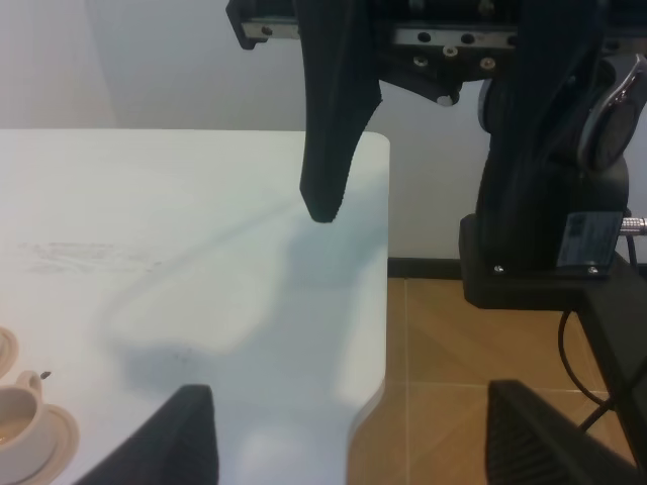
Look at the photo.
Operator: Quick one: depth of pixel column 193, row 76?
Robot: 42 inches
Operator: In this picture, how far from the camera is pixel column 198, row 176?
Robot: 24 inches
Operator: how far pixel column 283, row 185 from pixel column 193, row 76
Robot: 22 inches
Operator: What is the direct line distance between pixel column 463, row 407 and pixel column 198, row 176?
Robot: 32 inches
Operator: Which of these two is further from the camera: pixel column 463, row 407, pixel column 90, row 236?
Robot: pixel column 463, row 407
